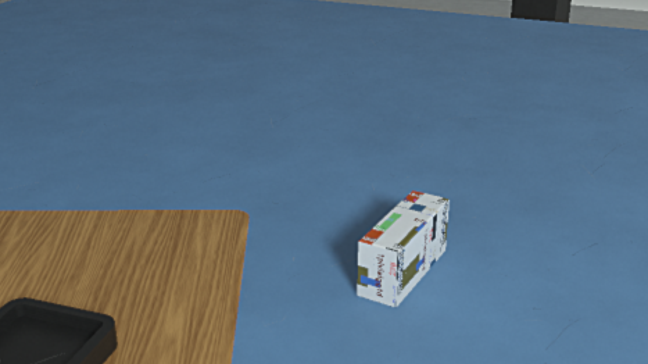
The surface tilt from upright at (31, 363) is 90 degrees.
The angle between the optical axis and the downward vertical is 64 degrees.
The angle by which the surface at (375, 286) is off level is 90 degrees.
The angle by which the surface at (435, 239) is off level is 90 degrees.
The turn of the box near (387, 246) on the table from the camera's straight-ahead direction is 29 degrees.
